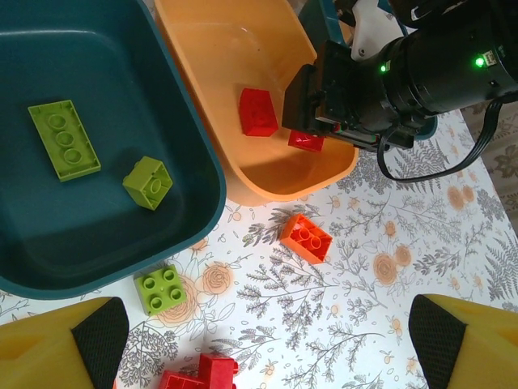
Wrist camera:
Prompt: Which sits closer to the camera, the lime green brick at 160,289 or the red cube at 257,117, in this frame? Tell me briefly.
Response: Closer: the lime green brick

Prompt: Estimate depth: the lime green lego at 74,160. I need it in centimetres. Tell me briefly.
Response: Estimated at 25.3 centimeters.

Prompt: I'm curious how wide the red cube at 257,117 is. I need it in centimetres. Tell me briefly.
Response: Best guess: 3.8 centimeters.

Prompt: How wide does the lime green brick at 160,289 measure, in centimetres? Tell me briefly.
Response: About 3.3 centimeters.

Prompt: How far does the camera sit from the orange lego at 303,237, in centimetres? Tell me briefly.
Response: Close to 33.2 centimeters.

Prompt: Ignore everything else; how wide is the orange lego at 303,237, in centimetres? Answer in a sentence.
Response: That'd be about 3.6 centimeters.

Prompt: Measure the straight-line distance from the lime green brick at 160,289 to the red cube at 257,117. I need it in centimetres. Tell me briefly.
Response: roughly 19.6 centimeters

